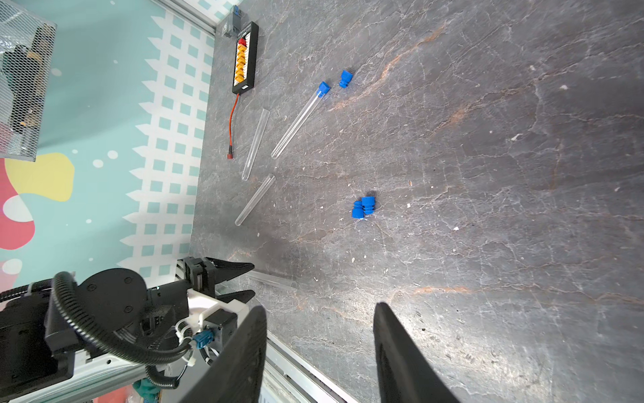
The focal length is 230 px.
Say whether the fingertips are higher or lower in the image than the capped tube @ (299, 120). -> Lower
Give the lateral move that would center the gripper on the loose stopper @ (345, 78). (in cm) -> right: 4.0
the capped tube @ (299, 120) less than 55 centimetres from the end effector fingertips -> Yes
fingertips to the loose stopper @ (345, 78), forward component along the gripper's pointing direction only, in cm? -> 31.2
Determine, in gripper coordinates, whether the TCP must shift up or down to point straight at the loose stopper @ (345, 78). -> up
